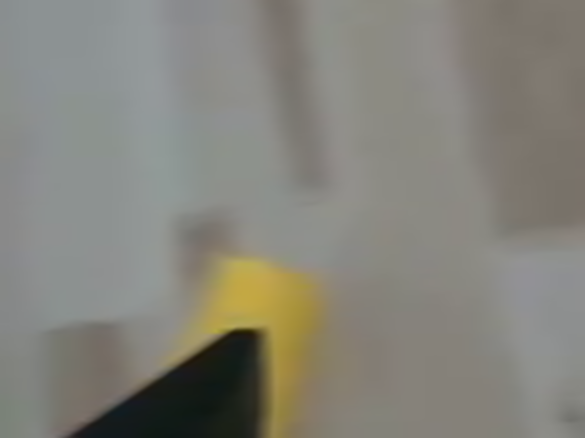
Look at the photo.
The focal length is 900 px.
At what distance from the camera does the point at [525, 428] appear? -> 214 millimetres
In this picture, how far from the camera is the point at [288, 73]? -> 258 millimetres
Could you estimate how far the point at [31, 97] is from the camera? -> 277 millimetres
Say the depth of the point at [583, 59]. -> 237 millimetres
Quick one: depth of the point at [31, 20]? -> 285 millimetres
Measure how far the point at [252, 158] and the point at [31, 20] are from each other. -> 88 millimetres
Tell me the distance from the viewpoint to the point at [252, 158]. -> 253 millimetres
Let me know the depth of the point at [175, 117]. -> 263 millimetres
